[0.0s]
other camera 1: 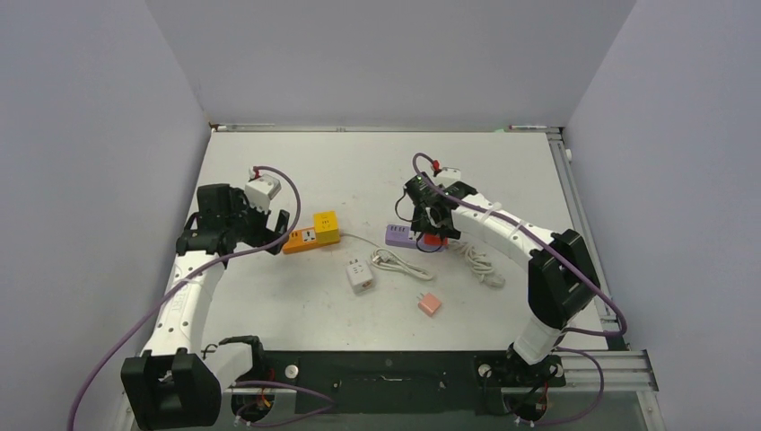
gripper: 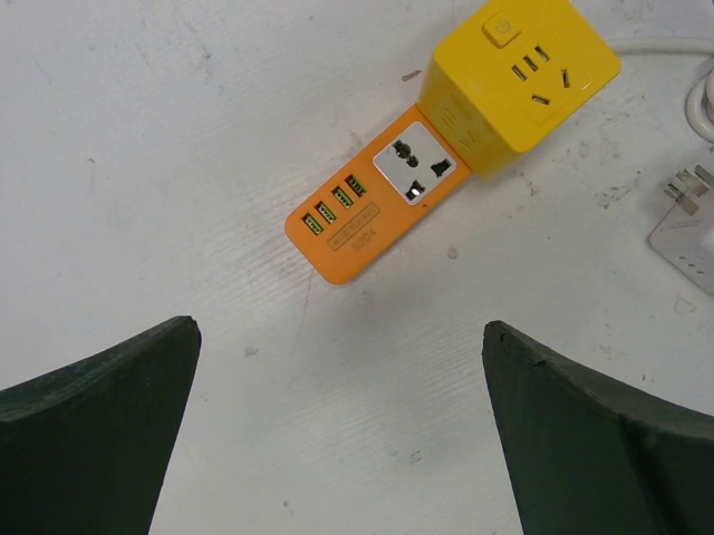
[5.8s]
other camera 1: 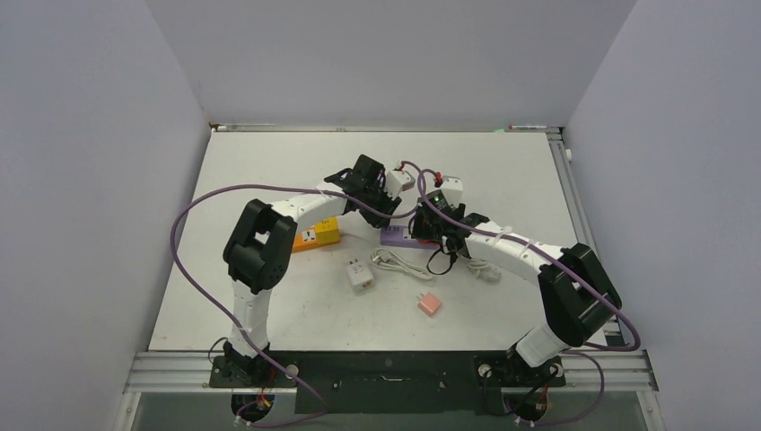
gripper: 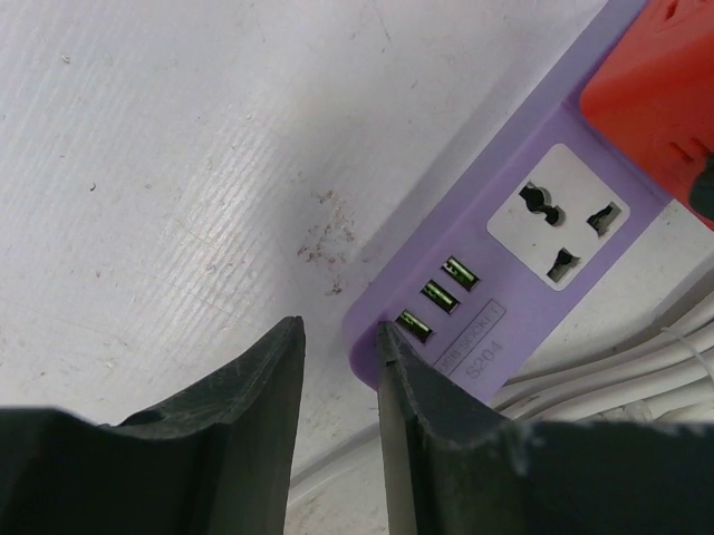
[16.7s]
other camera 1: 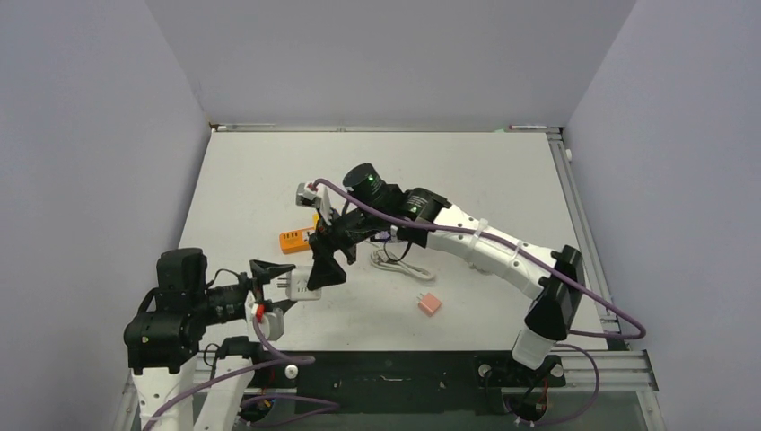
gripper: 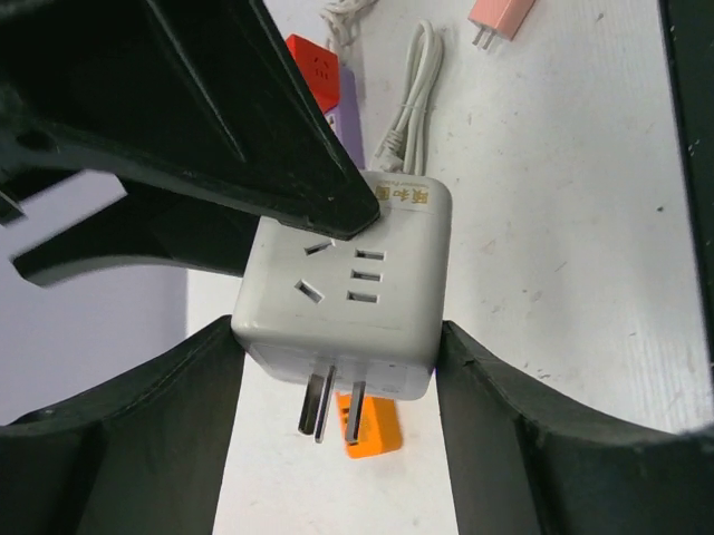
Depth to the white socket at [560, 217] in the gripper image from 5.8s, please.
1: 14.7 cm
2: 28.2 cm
1: 14.7 cm
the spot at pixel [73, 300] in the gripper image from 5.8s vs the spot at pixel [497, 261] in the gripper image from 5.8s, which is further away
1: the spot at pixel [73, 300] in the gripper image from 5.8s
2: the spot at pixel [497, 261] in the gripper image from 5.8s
1: the spot at pixel [73, 300] in the gripper image from 5.8s
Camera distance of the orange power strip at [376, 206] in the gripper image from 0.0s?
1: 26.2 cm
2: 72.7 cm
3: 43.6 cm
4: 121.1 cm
1: 26.2 cm
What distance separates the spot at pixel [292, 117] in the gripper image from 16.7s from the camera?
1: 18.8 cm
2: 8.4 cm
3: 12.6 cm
3: 12.6 cm
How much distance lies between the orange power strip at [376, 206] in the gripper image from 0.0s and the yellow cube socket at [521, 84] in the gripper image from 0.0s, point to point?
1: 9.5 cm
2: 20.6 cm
1: 9.5 cm
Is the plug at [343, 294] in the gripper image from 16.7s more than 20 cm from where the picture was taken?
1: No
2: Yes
1: No
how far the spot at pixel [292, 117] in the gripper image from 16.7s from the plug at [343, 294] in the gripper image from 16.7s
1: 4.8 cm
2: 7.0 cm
1: 4.8 cm
